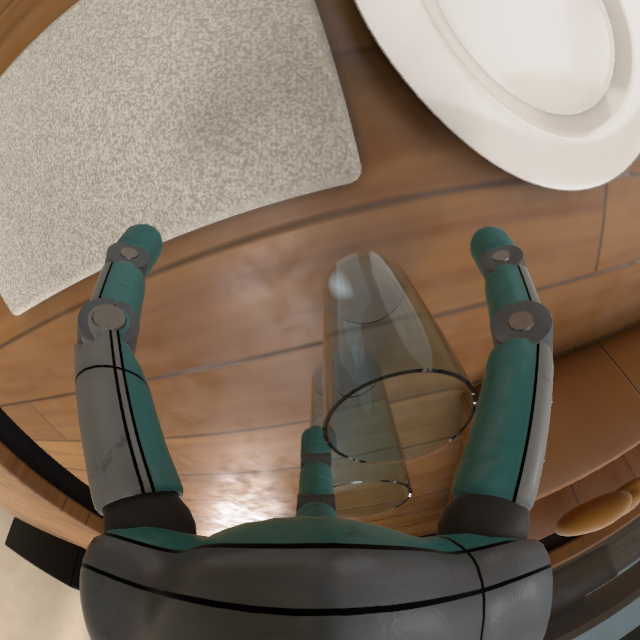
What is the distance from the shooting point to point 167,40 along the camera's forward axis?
105 millimetres

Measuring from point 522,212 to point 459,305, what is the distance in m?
0.09

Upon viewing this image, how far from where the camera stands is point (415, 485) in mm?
432

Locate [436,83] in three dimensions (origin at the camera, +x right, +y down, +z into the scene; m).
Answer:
(0.064, -0.130, 0.124)

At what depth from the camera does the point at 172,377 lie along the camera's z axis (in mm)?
274

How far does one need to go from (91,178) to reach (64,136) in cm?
4.0

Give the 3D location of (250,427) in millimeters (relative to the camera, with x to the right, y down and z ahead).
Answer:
(-77, 119, 320)

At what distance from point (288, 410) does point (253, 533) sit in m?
0.28

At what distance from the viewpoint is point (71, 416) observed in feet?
1.07

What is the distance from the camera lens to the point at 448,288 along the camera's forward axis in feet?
0.74

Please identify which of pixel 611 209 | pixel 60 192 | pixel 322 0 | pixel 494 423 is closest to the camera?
pixel 494 423

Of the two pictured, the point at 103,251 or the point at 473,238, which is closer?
the point at 473,238

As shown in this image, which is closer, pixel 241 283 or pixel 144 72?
pixel 144 72

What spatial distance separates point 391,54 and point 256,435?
14.27 inches

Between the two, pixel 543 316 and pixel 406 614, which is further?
pixel 543 316

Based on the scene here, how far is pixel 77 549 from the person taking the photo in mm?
1064

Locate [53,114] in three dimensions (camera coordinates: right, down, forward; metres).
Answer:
(-0.177, -0.137, 0.115)

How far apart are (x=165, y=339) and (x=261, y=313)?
94 millimetres

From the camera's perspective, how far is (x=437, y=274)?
0.22 m

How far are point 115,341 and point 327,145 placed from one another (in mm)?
144

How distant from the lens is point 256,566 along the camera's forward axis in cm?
2.2

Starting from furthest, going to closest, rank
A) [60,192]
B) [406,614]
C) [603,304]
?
[603,304], [60,192], [406,614]

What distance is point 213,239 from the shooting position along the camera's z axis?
0.647ft
